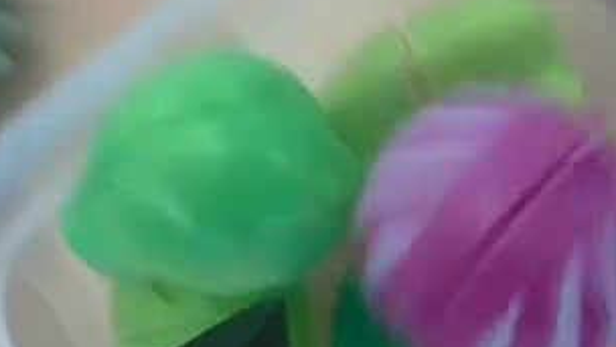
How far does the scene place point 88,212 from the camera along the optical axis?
0.141 m

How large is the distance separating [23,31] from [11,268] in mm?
84

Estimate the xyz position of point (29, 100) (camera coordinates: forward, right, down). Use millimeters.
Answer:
(252, -97, -25)

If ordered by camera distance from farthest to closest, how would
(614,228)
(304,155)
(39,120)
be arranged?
(39,120) → (304,155) → (614,228)

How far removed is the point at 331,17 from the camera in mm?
212

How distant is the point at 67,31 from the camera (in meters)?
0.255

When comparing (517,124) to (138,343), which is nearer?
(517,124)

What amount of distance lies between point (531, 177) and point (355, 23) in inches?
4.80

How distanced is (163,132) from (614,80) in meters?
0.119

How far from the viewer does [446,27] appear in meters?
0.145

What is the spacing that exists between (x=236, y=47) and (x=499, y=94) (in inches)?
5.11

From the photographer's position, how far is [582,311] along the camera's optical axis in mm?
97

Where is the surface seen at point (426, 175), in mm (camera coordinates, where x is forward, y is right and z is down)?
(104, 19, 0)

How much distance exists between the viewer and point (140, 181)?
0.128 meters

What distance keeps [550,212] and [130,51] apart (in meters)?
0.180

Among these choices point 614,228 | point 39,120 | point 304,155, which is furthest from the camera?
point 39,120

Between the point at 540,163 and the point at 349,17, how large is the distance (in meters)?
0.123

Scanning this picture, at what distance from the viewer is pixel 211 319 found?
14.9cm

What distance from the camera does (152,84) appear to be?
0.132 m

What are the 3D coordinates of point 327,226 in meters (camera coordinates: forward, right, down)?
(0.121, 0.004, 0.010)

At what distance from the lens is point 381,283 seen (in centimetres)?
10.6

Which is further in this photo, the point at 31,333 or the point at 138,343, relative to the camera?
the point at 31,333

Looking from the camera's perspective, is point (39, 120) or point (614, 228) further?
point (39, 120)
